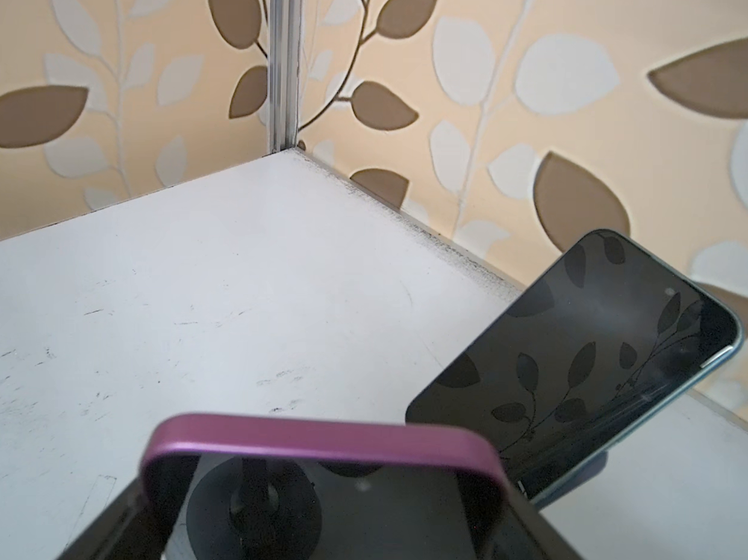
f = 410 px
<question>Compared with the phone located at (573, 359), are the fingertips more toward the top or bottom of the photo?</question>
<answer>Bottom.</answer>
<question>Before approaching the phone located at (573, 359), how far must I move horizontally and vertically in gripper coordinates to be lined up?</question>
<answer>Right by 11.9 cm / down by 3.7 cm.</answer>
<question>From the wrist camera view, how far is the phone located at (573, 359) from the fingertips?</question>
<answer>15.2 cm.</answer>
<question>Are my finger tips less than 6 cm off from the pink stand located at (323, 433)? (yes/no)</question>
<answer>Yes.</answer>
